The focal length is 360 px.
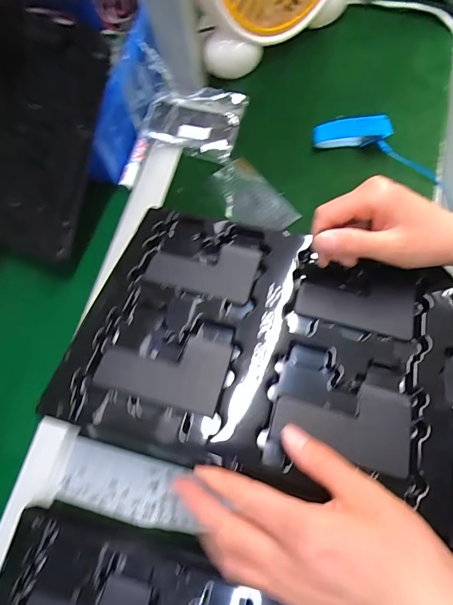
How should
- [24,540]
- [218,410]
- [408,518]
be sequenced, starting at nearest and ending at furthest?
[408,518] < [218,410] < [24,540]

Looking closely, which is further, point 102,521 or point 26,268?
point 26,268

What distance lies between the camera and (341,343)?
0.920 feet

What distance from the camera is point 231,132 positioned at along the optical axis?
1.408ft

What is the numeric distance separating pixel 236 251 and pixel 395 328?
152mm

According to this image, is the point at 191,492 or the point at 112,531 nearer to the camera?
the point at 191,492

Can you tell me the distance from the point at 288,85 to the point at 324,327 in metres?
0.373

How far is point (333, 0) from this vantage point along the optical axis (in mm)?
461

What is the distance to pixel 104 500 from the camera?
320 millimetres

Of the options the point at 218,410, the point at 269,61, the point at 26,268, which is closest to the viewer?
the point at 218,410

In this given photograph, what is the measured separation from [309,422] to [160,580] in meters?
0.173

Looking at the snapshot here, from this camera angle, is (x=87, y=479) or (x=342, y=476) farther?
(x=87, y=479)

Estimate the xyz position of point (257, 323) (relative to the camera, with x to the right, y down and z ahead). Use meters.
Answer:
(0.025, 0.017, 0.291)

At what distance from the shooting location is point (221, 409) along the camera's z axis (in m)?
0.264

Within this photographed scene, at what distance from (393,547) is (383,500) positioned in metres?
0.024

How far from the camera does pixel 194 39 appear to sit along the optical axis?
412 mm

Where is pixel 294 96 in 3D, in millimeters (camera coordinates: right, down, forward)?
(94, -285, 494)

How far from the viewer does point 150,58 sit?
372 mm

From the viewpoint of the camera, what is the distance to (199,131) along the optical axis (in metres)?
0.428

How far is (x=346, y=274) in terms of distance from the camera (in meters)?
0.318

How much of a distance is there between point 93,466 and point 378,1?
2.146 feet

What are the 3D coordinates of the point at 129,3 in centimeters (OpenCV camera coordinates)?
(-10.4, -32.1, 38.4)

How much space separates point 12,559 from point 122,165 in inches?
15.34
